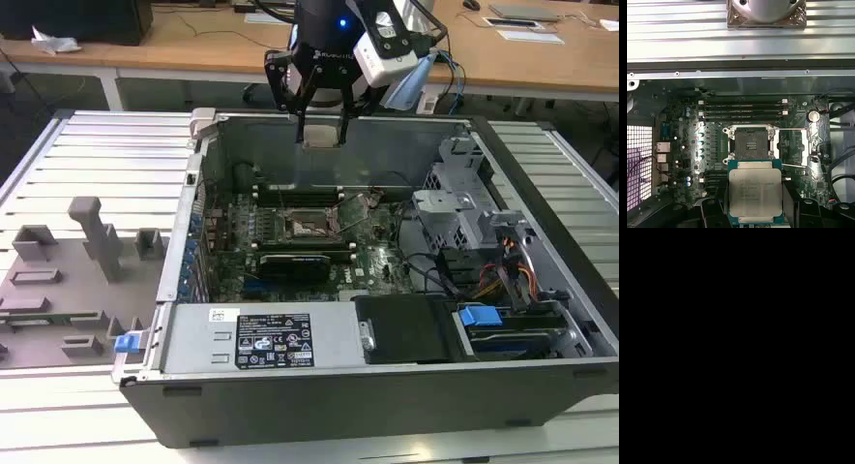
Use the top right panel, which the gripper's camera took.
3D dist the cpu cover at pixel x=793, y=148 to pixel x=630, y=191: 260mm
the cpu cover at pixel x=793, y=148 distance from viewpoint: 337mm
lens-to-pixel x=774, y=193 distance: 151mm
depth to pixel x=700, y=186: 322mm
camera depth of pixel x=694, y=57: 375mm
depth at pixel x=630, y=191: 250mm
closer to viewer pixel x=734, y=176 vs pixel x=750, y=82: pixel x=734, y=176
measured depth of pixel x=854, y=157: 345mm
